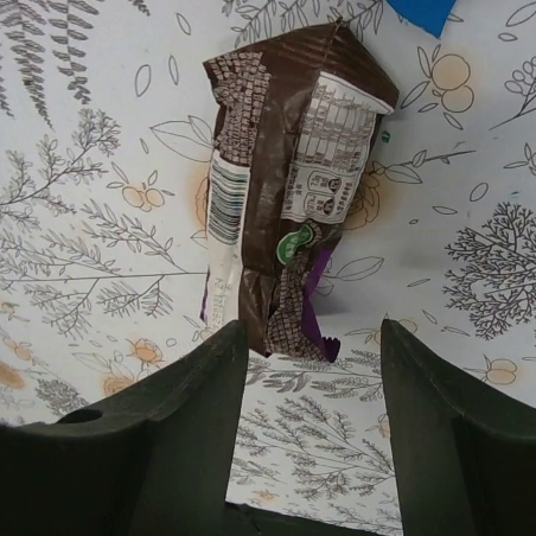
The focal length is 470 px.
teleop check: sideways distance from claw to the brown packet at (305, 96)? Use cm.
0.2 centimeters left.
If the end effector travels 7.3 centimeters straight along where it's pointed, does it stop short of the brown packet?
A) No B) Yes
A
